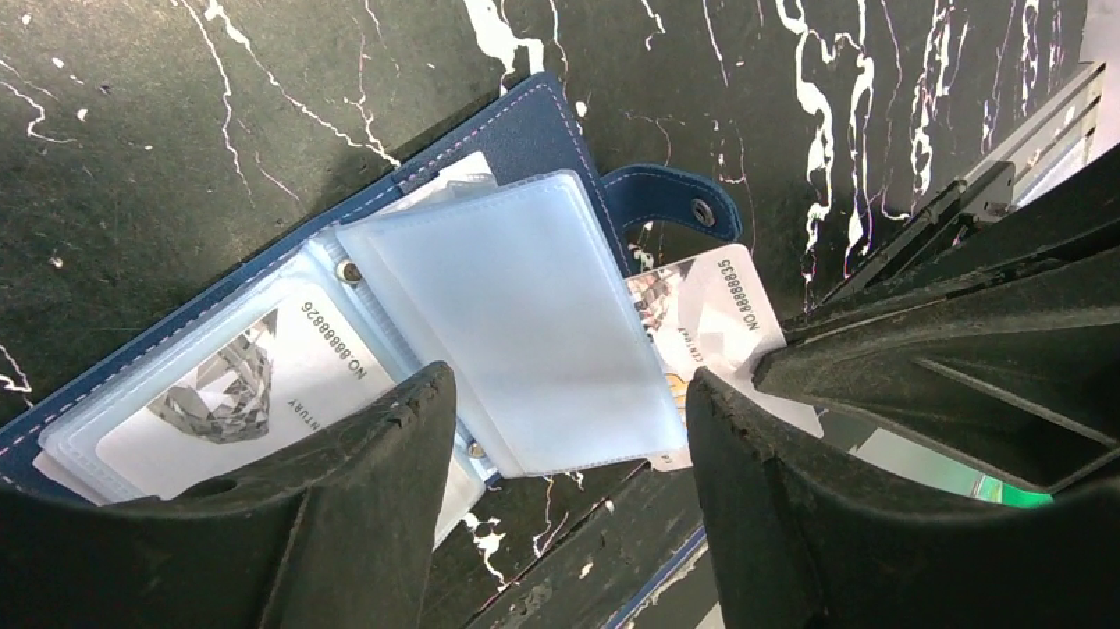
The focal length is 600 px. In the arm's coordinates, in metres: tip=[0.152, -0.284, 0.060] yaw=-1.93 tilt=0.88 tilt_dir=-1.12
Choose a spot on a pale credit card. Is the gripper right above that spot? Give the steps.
Pale credit card: at (295, 375)
Going straight down, the gripper lands at: (557, 367)
Offset right in the picture ~ -0.054 m
Offset up in the picture ~ 0.002 m
Picture right, in the arm's axes = (cos(yaw), sin(yaw)) = (cos(-1.93), sin(-1.93)) = (-0.352, -0.936)
Picture up, in the arm's axes = (-sin(yaw), cos(yaw)) = (0.936, -0.352)
Move = offset right * picture right + offset up * picture up = -0.054 * (-0.352, -0.936) + 0.002 * (0.936, -0.352) = (0.021, 0.050) m
Goal = tip + move = (0.152, -0.284) + (0.021, 0.050) = (0.173, -0.234) m
Distance to move = sqrt(0.021**2 + 0.050**2) = 0.054 m
Lined up (within 0.02 m)? 0.054 >= 0.02, so no
